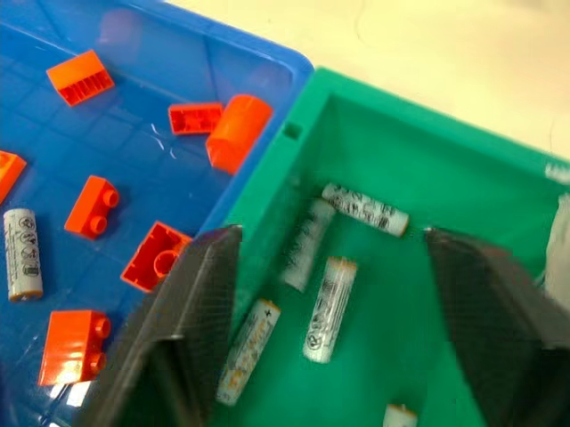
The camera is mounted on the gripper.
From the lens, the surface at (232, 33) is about 0.177 m away.
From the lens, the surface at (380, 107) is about 0.143 m away.
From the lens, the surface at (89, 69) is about 0.226 m away.
